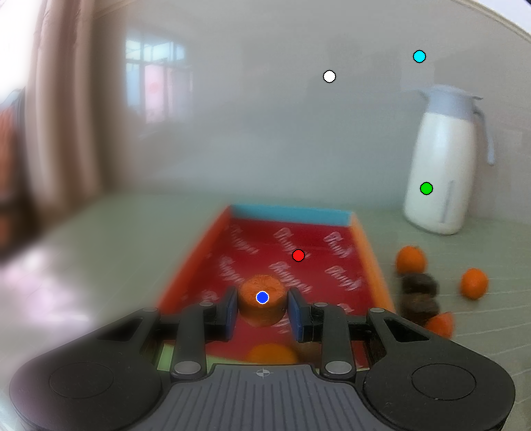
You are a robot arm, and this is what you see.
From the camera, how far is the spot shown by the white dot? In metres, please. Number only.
0.446

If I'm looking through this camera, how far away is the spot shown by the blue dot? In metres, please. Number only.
0.129

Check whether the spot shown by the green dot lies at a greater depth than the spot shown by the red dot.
yep

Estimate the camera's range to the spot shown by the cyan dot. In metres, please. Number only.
0.385

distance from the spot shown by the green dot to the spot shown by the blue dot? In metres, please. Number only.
0.391

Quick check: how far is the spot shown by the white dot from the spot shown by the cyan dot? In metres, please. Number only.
0.209

